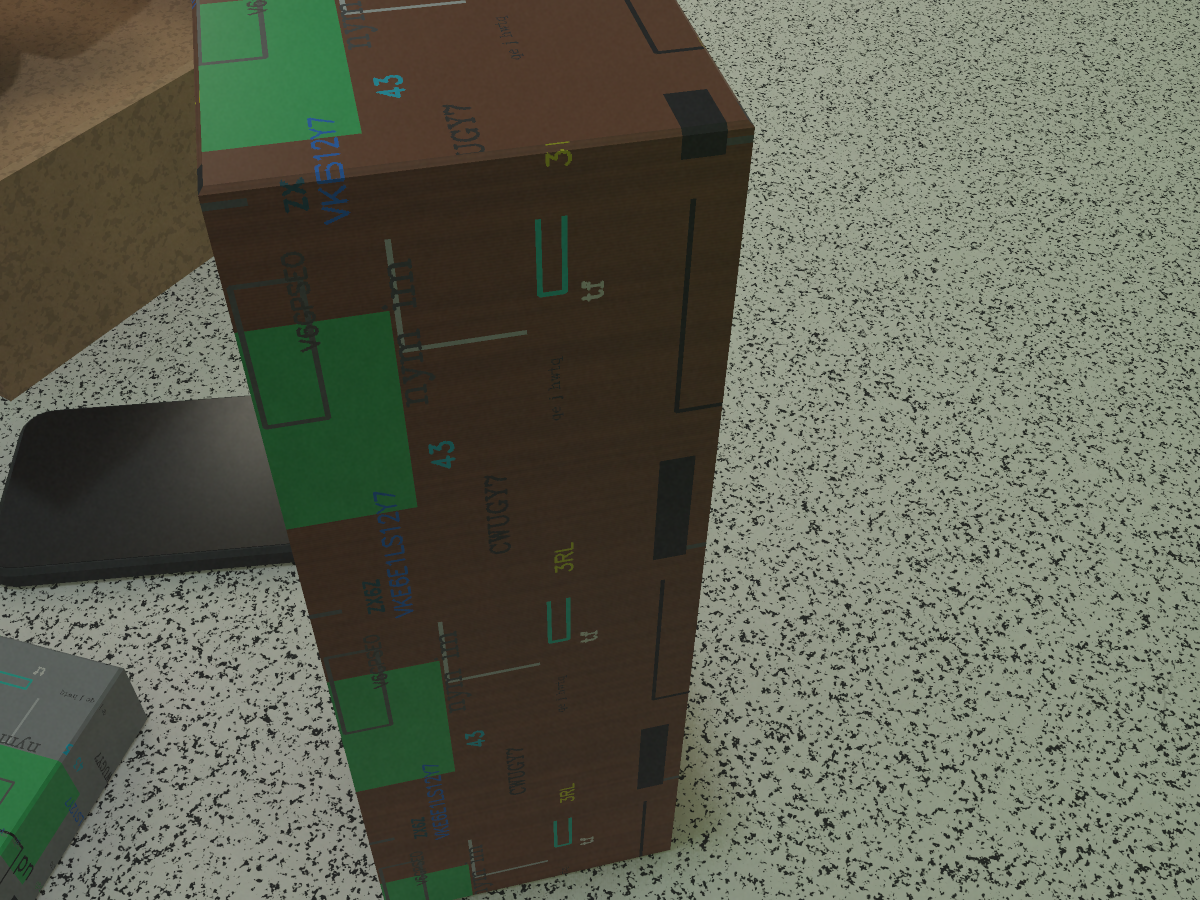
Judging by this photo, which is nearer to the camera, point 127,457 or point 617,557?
point 617,557

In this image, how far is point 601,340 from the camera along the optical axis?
0.600 ft

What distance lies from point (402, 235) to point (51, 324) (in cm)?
31.3

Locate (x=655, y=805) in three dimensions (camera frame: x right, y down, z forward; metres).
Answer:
(0.013, 0.085, 0.293)

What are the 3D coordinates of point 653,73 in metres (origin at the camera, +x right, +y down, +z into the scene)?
(0.007, -0.052, 0.171)

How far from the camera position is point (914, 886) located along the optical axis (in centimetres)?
30.8

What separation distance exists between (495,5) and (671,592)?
0.110 meters

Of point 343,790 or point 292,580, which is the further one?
point 292,580

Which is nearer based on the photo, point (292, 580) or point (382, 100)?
point (382, 100)

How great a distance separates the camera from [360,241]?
0.160 metres

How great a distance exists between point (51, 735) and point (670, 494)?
18.6 centimetres

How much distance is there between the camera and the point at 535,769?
0.878ft

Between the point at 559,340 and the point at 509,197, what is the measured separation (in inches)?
1.06

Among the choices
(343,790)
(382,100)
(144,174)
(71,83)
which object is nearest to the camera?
(382,100)

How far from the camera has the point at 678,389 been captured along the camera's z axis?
0.638 ft

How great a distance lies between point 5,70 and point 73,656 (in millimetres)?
373

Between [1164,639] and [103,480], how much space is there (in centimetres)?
32.9

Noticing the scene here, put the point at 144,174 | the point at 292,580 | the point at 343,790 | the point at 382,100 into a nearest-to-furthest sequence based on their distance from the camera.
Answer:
the point at 382,100 → the point at 343,790 → the point at 292,580 → the point at 144,174

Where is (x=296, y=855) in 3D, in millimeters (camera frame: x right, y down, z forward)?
(-77, 103, 311)

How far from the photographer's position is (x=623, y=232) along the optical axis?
170 mm

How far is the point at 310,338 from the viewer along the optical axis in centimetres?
17.0

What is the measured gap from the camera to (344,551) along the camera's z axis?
0.664 ft

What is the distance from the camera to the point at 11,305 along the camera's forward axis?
409 millimetres
